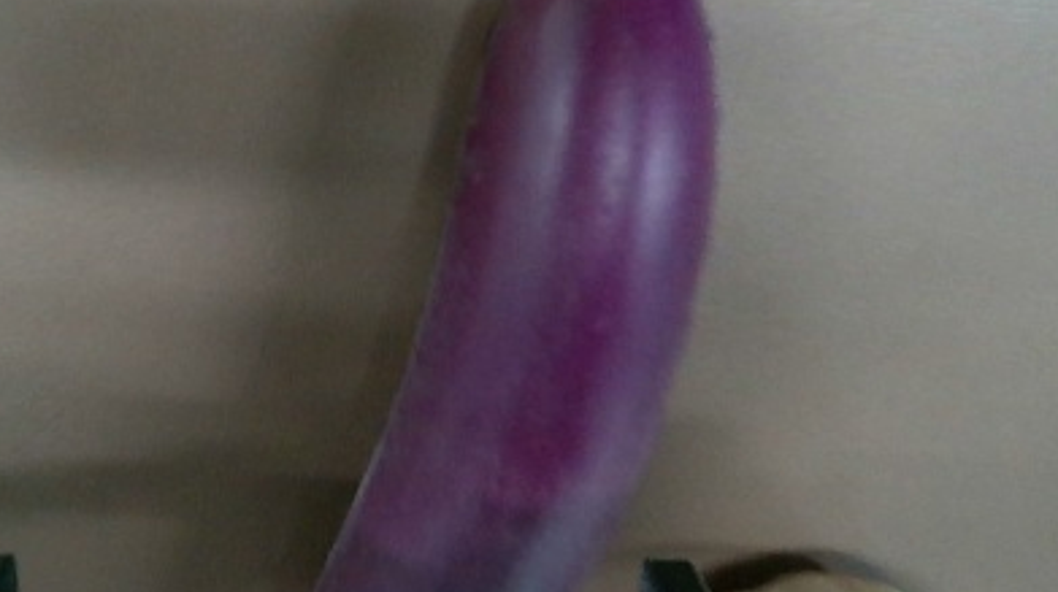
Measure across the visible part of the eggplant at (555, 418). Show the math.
Actual span ~ 3.9 cm
Edges: (408, 364), (649, 453)
Apparent span = sqrt((649 - 408)**2 + (453 - 364)**2) = 257 px
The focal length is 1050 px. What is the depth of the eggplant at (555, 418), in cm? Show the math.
Distance = focal length * actual span / apparent span = 1050 * 3.9 / 257 = 15.9 cm
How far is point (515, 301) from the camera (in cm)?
14.5
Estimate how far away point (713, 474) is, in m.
0.21
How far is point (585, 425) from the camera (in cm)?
14.8
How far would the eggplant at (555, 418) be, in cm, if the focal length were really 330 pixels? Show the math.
Distance = focal length * actual span / apparent span = 330 * 3.9 / 257 = 5.0 cm
